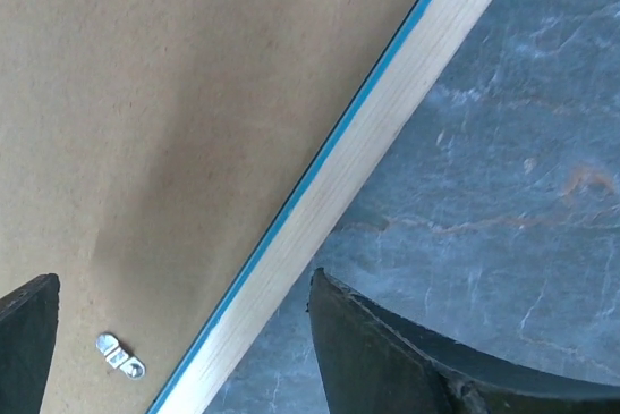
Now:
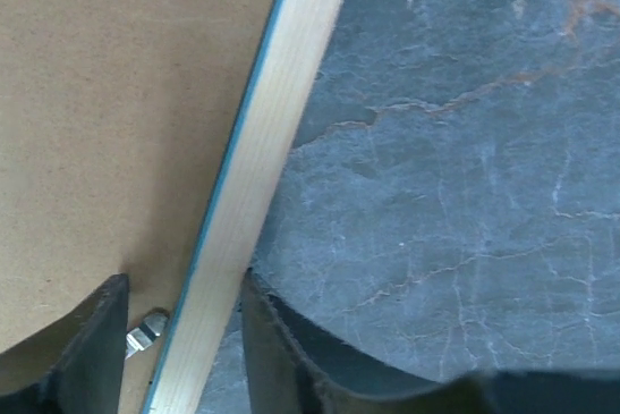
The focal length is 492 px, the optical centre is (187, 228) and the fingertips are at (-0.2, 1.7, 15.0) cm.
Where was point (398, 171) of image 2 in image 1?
[395, 273]
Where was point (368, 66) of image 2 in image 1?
[392, 183]
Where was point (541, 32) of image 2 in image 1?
[543, 189]
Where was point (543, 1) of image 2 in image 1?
[551, 165]
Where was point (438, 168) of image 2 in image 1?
[429, 278]
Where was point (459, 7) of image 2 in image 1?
[479, 153]
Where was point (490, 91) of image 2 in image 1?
[488, 226]
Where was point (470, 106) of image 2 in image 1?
[469, 234]
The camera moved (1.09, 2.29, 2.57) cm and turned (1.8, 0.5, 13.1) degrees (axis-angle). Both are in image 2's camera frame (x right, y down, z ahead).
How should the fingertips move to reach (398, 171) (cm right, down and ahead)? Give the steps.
In image 1: (395, 273)
Lens distortion: small
Without the rotation = (395, 273) rotated by (-1.8, -0.5, -13.1) degrees = (397, 240)
Shift in y = 240 - 171 = 69 px
Pixels from centre = 240 - 228 = 12 px
Depth = (focal length × move down - pixels from centre × move ahead) / shift = (492 × 2.29 - 12 × 2.57) / 69 = (1126.68 - 30.84) / 69 = 1095.84 / 69 = 15.9 cm
Right of the camera = (x - centre x) × depth / focal length = (398 - 187) × 15.9 / 492 = 6.8 cm
Down from the camera = (y - centre y) × depth / focal length = (171 - 228) × 15.9 / 492 = -1.8 cm
Offset = (right, down, depth) - fingertips = (6.8, -1.8, 15.9) - (-0.2, 1.7, 15.0) = (7.0, -3.5, 0.9) cm
Would closing now pinch that exact spot? no
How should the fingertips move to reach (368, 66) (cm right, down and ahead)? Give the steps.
In image 1: (392, 183)
Lens distortion: small
Without the rotation = (392, 183) rotated by (-1.8, -0.5, -13.1) degrees = (373, 154)
Shift in y = 154 - 66 = 88 px
Pixels from centre = 154 - 228 = -74 px
Depth = (focal length × move down - pixels from centre × move ahead) / shift = (492 × 2.29 - (-74) × 2.57) / 88 = (1126.68 - (-190.18)) / 88 = 1316.86 / 88 = 15.0 cm
Right of the camera = (x - centre x) × depth / focal length = (368 - 187) × 15.0 / 492 = 5.5 cm
Down from the camera = (y - centre y) × depth / focal length = (66 - 228) × 15.0 / 492 = -4.9 cm
Offset = (right, down, depth) - fingertips = (5.5, -4.9, 15.0) - (-0.2, 1.7, 15.0) = (5.7, -6.6, 0.0) cm
Would closing now pinch that exact spot? no
